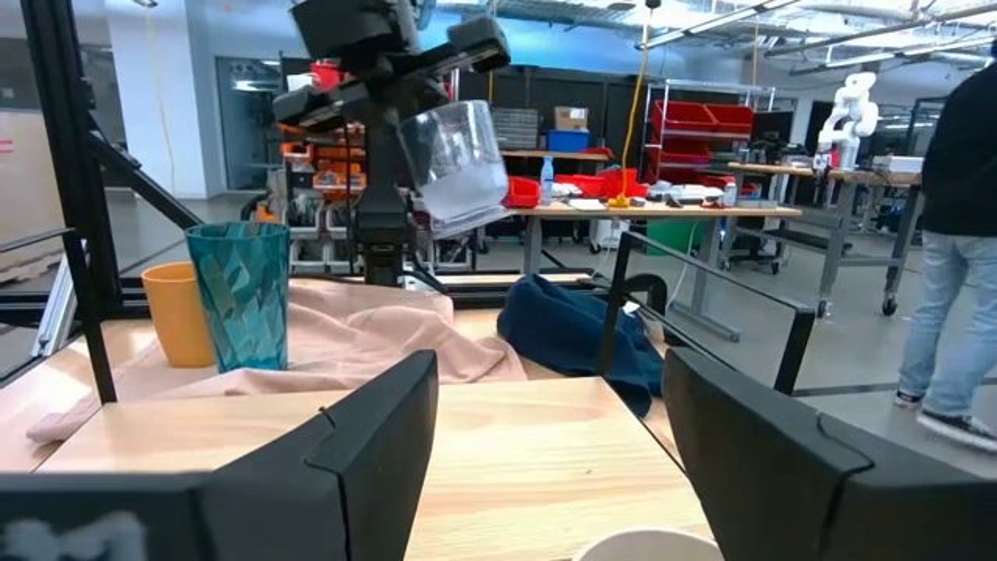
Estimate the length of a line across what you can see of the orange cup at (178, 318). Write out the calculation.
True size ≈ 11.2 cm
Edge pixels: (165, 264), (190, 367)
Size in the image = √((190 - 165)² + (367 - 264)²) = 106 px
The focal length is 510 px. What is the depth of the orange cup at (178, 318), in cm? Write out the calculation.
Depth = focal length × true size / size in the image = 510 × 11.2 / 106 = 53.9 cm
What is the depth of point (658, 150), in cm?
437.4
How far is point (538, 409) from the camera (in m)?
0.40
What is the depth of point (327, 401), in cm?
39.5
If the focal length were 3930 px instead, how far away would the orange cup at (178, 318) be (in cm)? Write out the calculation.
Depth = focal length × true size / size in the image = 3930 × 11.2 / 106 = 415.2 cm
